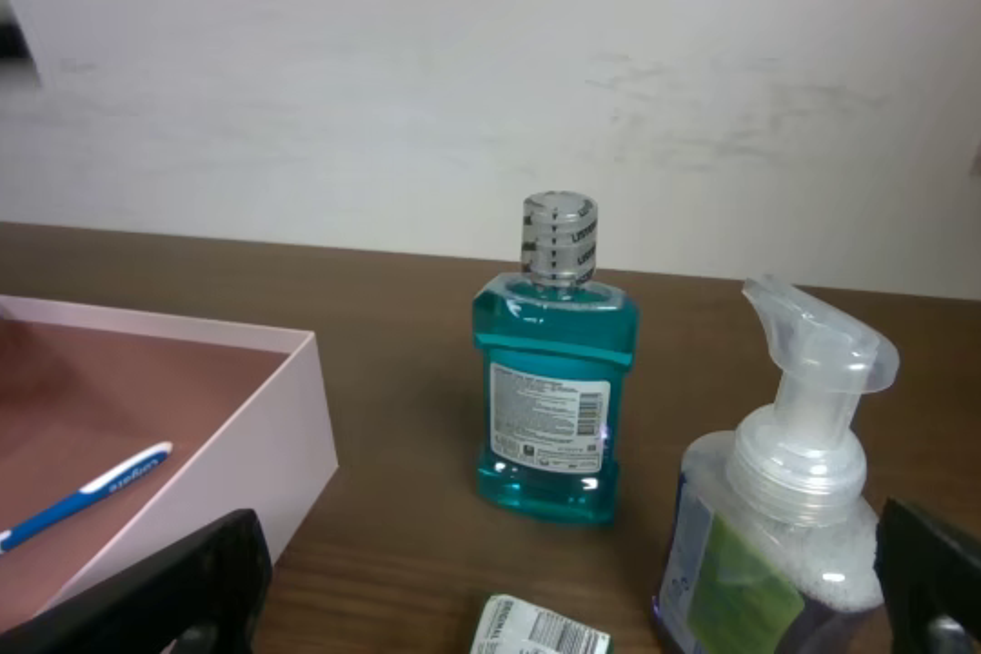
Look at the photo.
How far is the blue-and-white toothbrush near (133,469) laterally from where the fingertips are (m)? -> 0.237 meters left
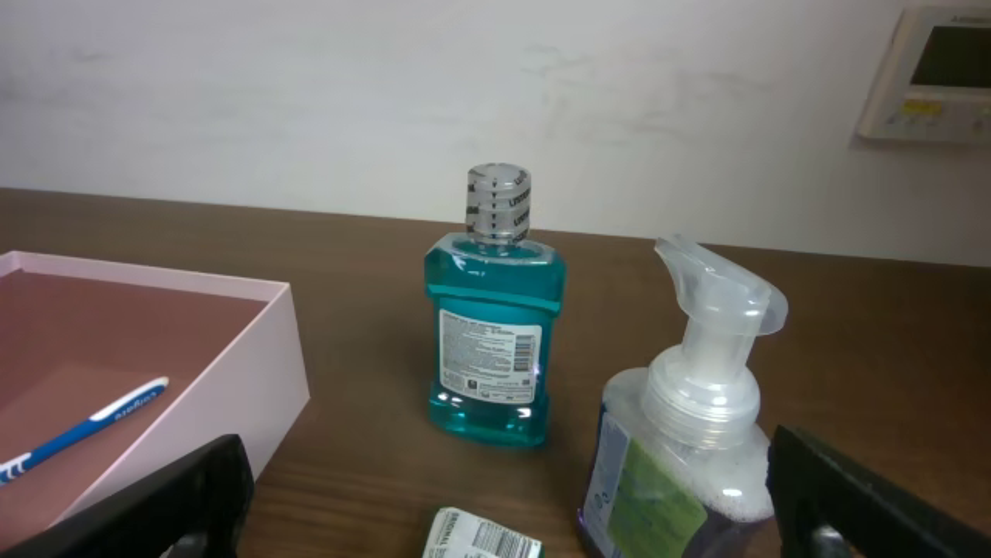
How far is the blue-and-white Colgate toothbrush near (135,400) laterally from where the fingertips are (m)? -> 0.237 meters left
